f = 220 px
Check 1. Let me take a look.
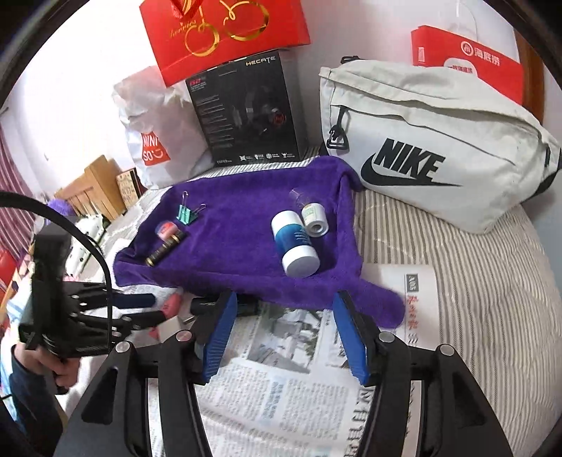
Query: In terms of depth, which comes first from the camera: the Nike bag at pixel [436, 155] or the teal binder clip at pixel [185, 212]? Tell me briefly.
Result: the Nike bag
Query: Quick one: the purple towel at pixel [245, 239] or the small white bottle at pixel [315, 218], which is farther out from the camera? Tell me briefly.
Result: That would be the purple towel.
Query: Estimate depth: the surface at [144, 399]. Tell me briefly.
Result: About 0.048 m.
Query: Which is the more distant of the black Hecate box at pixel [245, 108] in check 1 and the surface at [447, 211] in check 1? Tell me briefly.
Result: Probably the black Hecate box at pixel [245, 108] in check 1.
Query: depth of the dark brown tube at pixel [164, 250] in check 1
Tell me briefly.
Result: Depth: 0.292 m.
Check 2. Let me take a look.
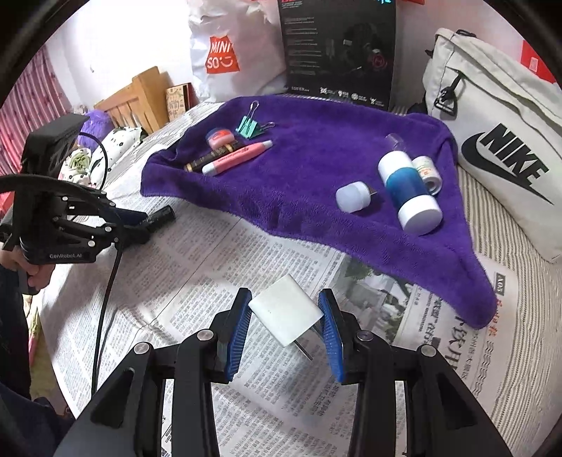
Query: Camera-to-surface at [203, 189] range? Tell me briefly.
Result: About 0.188 m.
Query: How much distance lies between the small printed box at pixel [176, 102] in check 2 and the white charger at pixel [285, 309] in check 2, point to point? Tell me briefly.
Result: ~0.903 m
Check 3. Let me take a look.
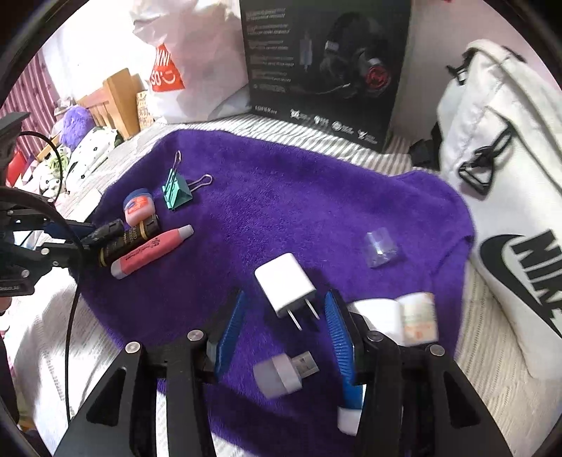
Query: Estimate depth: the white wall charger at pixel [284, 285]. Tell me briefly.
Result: 0.122 m.
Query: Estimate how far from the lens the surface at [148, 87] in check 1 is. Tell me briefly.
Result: That's 0.297 m.
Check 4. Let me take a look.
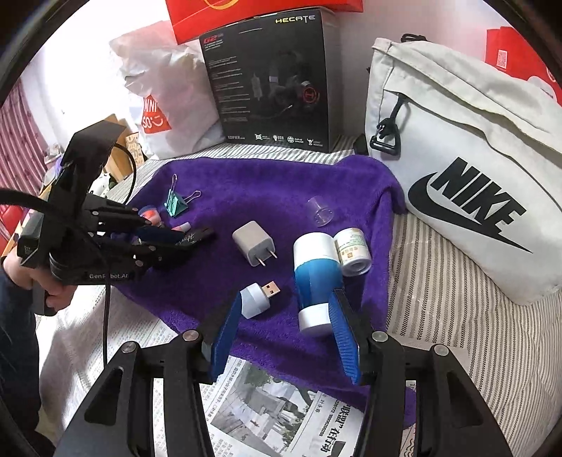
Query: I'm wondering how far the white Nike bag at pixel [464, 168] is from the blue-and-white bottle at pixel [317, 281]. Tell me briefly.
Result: Close to 0.161 m.
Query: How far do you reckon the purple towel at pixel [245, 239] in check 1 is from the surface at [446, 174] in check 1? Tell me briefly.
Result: Estimated: 0.271 m.
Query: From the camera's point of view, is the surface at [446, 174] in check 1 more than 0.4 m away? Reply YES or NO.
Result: NO.
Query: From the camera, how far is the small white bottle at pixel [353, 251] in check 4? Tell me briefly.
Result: The depth is 0.162 m.
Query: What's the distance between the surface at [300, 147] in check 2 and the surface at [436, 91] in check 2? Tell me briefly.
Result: About 0.214 m.
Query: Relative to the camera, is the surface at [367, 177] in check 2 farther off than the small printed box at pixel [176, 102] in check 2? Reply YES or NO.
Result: NO.
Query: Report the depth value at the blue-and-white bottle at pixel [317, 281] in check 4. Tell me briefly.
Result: Maybe 0.144 m.
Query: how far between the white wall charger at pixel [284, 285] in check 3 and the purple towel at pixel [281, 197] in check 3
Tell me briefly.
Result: Straight line: 0.095 m.
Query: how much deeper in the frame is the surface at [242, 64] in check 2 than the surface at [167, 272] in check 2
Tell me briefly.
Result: About 0.133 m.
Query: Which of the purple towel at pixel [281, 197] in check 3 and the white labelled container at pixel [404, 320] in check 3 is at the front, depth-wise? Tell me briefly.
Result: Closer: the white labelled container
